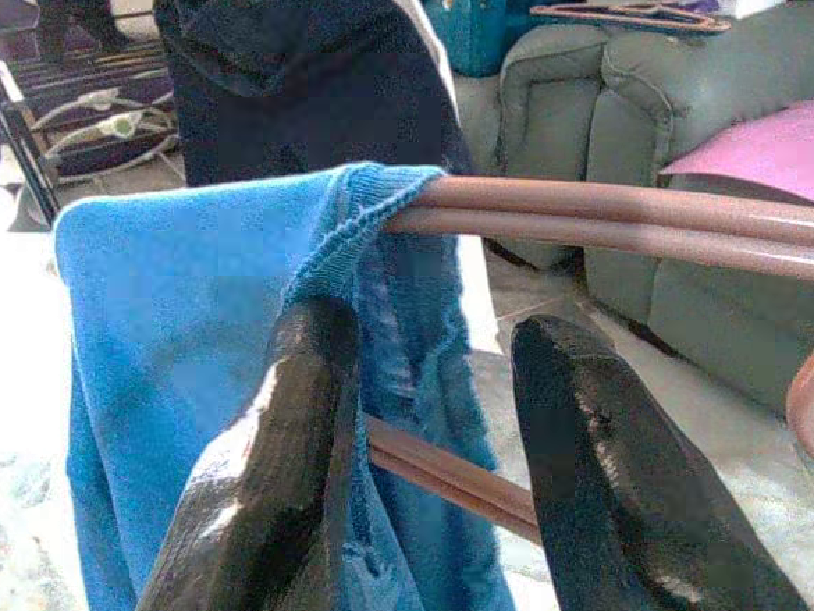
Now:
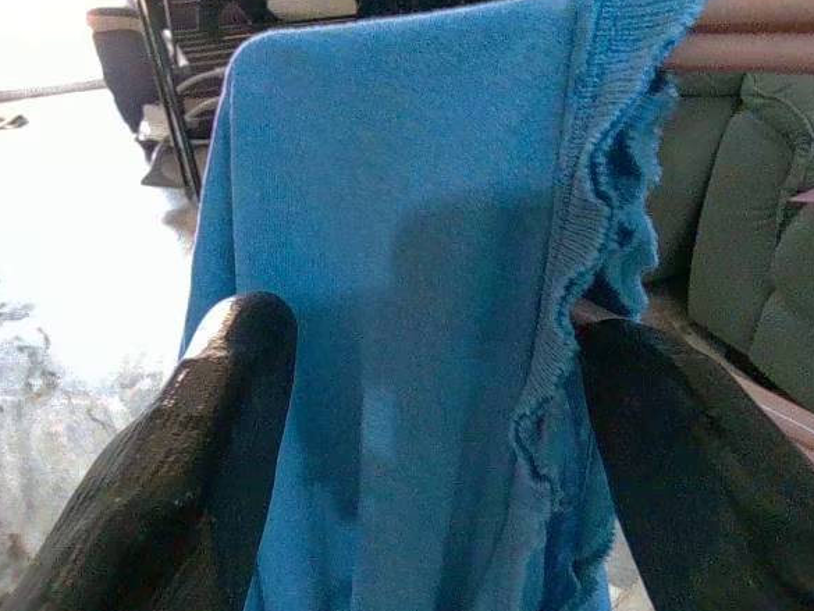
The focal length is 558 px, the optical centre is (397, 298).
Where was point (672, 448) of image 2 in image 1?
on the gripper
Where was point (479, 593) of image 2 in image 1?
out of view
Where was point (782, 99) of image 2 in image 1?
[638, 76]
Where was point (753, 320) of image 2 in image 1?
[646, 292]
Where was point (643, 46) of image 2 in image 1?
moved
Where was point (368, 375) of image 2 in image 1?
out of view
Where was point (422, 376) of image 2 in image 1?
out of view
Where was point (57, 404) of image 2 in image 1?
out of view
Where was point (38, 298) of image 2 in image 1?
out of view
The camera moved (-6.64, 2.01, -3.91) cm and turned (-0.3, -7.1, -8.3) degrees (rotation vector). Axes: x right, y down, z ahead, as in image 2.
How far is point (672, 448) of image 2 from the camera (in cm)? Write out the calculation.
In image 1: it moves with the camera, so can't triangulate
Depth ≈ 7.0 cm
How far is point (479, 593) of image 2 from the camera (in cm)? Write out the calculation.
In image 1: out of view, so can't triangulate
Depth ≈ 12.1 cm
